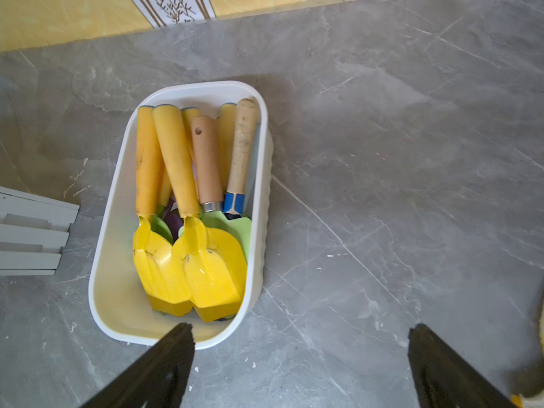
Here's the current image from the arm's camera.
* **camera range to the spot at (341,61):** 30 cm
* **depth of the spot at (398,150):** 26 cm
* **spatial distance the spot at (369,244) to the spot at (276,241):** 10 cm
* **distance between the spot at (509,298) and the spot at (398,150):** 17 cm
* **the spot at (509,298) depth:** 19 cm
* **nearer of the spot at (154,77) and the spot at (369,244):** the spot at (369,244)
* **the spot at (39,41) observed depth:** 47 cm
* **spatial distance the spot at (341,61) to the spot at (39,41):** 55 cm
